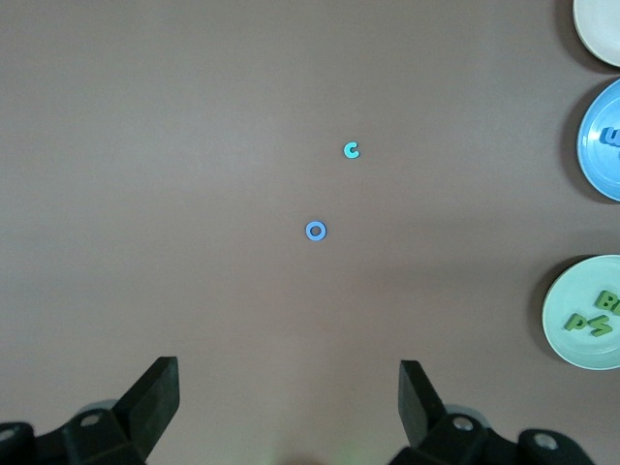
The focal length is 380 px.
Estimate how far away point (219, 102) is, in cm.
60.7
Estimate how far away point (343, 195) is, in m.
0.622
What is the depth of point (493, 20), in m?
0.570
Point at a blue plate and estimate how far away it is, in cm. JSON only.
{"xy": [599, 131], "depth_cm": 58.3}
